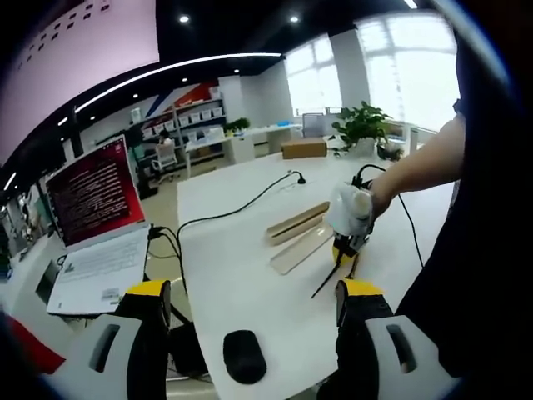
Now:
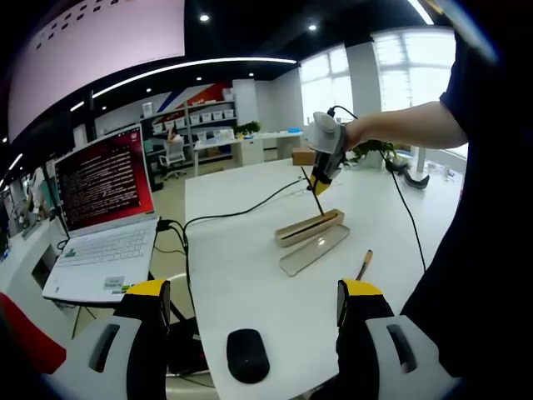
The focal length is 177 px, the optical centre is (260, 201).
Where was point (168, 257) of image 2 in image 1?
[164, 263]
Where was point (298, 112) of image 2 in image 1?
[286, 105]
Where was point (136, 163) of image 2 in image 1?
[122, 174]
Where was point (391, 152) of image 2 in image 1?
[382, 138]
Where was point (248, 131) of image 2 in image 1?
[238, 128]
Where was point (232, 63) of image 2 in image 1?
[216, 61]
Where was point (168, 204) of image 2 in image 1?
[163, 208]
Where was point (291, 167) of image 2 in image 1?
[280, 161]
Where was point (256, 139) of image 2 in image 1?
[246, 135]
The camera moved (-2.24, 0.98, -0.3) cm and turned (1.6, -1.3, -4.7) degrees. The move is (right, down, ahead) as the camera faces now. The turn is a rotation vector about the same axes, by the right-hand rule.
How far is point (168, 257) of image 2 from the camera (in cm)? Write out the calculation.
Match in image 1: (164, 263)
Lens distortion: too large to triangulate
Estimated depth ≈ 162.6 cm
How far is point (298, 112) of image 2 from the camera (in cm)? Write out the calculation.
Match in image 1: (286, 105)
Lens distortion: too large to triangulate
Estimated depth ≈ 427.8 cm
